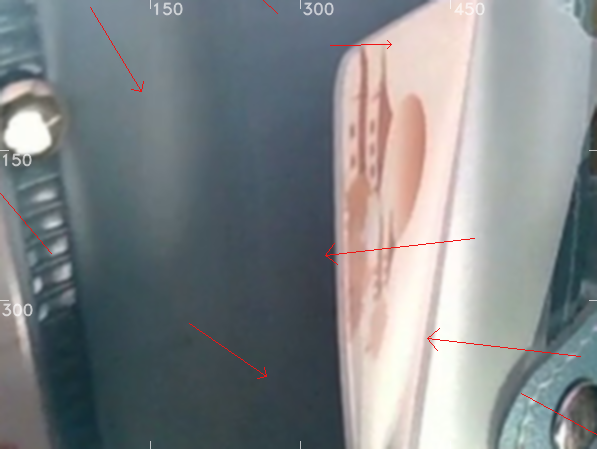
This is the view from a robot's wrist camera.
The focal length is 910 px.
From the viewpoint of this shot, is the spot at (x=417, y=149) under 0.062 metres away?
No
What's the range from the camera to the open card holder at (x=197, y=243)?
0.09 metres
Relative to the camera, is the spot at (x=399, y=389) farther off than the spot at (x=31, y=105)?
Yes
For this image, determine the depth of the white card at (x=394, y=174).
0.09 metres
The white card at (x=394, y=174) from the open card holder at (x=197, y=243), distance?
0.02 metres
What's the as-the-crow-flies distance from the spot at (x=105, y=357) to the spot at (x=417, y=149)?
0.04 metres
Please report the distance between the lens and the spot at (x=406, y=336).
0.09 metres
